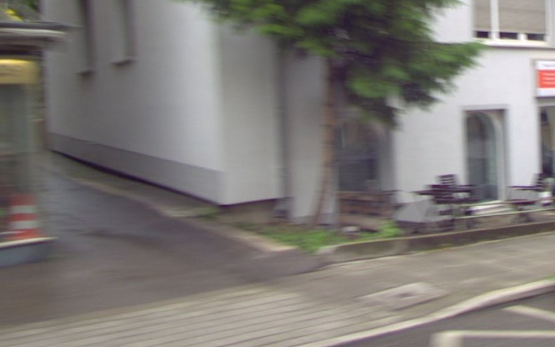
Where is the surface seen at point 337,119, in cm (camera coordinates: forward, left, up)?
(1190, -108, 92)

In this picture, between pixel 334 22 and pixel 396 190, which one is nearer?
pixel 334 22

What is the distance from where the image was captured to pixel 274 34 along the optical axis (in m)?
9.22

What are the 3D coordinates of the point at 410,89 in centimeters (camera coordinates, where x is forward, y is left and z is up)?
(988, -200, 122)

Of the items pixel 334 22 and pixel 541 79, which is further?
pixel 541 79

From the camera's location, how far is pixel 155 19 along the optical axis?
1281 centimetres

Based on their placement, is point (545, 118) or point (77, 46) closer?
point (545, 118)

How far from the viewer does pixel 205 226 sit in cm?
970

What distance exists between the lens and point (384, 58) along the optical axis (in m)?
9.14

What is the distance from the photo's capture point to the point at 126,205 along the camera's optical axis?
1198 centimetres

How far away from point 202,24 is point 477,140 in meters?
6.61

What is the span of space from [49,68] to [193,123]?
10810 mm

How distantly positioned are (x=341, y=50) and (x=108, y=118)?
25.0 ft

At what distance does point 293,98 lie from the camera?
1125 centimetres

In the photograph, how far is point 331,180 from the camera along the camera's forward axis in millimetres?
11650

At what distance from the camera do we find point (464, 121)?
13.3m

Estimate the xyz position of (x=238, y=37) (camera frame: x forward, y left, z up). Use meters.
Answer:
(10.77, 0.59, 2.07)

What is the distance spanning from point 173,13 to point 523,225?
6871 mm

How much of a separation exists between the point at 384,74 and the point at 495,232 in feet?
8.57

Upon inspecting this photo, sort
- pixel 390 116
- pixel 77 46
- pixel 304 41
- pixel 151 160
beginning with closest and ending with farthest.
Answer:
pixel 304 41 < pixel 390 116 < pixel 151 160 < pixel 77 46

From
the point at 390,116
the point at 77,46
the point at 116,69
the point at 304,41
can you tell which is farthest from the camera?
the point at 77,46

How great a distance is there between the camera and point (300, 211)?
37.5ft

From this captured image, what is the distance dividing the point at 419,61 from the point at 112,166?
29.2 feet
